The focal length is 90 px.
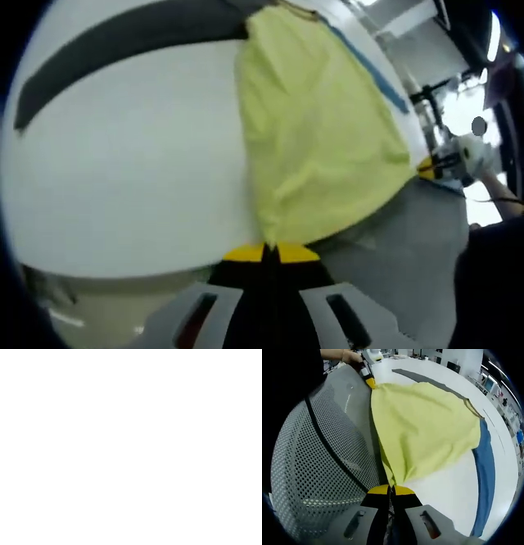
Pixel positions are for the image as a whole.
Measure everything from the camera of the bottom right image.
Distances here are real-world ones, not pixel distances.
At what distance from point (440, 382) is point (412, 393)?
10.67 inches

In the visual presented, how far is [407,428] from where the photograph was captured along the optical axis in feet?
0.603

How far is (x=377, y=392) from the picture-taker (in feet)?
0.853

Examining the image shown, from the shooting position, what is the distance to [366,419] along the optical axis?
189mm

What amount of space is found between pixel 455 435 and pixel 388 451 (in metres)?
0.163

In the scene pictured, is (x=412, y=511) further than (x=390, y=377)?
No

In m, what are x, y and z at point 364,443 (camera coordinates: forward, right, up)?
(0.155, -0.049, 0.006)

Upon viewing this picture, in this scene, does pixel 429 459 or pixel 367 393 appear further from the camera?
pixel 367 393

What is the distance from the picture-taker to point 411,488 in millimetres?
135

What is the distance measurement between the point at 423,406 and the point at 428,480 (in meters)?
0.189

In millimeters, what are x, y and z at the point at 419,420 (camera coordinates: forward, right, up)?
(192, 68, 65)

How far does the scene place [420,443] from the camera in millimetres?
164

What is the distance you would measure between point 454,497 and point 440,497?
0.110 ft

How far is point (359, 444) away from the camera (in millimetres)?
144

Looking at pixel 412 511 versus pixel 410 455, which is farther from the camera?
pixel 410 455

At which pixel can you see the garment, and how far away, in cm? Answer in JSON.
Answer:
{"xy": [426, 431], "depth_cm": 17.8}

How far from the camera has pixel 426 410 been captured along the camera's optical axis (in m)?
0.204

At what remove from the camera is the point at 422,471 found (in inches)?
5.65

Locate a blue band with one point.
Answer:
[486,471]
